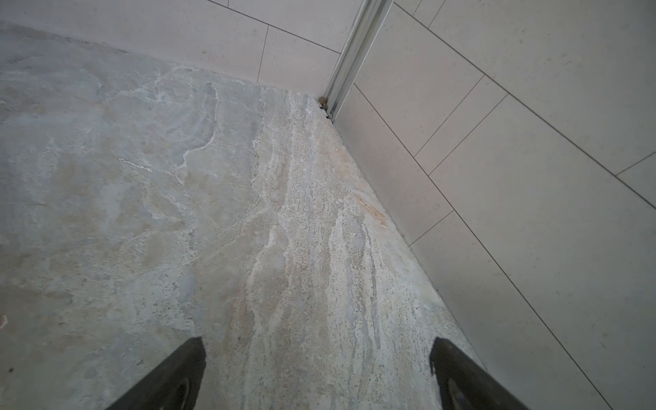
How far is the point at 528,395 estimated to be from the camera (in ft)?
0.843

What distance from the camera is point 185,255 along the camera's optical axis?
6.97 inches

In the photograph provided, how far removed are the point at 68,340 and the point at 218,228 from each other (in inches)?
4.15

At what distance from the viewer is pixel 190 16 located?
0.292 meters

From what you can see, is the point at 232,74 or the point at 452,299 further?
the point at 232,74

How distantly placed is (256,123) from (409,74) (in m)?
0.231

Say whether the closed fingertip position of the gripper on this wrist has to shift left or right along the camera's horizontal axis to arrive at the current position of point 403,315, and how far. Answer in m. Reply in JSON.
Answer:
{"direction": "right", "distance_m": 0.085}

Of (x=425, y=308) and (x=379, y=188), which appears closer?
(x=425, y=308)

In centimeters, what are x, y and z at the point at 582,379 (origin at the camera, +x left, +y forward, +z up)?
(-25.6, 22.2, -14.9)

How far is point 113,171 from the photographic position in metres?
0.193

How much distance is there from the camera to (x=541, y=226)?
234 millimetres

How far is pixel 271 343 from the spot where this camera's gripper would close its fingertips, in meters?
0.087

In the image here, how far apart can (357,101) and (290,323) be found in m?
0.371

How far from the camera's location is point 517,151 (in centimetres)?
24.4

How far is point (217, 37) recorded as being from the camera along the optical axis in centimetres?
31.8

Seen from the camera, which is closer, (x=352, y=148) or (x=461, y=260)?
(x=461, y=260)

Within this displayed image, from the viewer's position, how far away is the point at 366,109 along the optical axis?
0.403 m

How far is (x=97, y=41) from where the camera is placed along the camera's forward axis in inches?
10.74

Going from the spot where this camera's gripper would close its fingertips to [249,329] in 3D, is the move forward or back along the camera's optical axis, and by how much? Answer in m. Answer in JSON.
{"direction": "forward", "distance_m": 0.071}

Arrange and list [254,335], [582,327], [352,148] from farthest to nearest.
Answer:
[352,148]
[582,327]
[254,335]

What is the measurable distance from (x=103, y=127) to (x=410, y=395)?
0.349 meters

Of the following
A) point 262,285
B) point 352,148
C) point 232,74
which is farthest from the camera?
point 352,148

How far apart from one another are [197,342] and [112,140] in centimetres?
21.8

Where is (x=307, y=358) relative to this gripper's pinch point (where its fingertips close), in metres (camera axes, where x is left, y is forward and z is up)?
(0.007, 0.076, -0.049)

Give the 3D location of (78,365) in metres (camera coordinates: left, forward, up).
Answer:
(0.129, 0.122, -0.075)

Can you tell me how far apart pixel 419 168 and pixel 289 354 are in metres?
0.285

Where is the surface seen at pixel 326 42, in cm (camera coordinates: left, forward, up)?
(-1.2, 38.1, 26.9)
